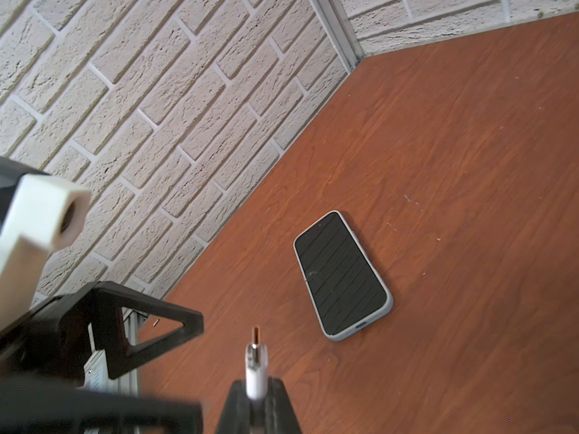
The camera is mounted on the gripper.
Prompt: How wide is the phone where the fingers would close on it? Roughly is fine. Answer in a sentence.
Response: I'd put it at 74 millimetres.

